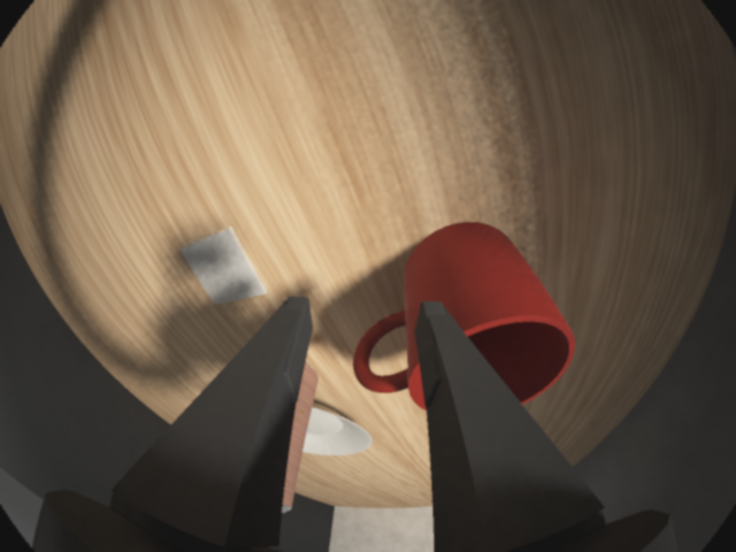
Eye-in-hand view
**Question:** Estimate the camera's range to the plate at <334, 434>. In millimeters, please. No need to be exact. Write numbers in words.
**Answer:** Three hundred twenty-seven millimetres.

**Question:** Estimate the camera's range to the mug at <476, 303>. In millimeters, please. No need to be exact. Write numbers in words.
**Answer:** Ninety-four millimetres.

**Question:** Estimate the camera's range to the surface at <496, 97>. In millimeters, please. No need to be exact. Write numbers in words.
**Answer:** One hundred five millimetres.

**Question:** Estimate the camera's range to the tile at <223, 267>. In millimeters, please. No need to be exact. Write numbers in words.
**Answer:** One hundred seventy-four millimetres.

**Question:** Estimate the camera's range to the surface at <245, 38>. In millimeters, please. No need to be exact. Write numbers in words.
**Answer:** Ninety-two millimetres.

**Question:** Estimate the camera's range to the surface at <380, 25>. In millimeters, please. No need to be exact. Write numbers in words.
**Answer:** Eighty-nine millimetres.

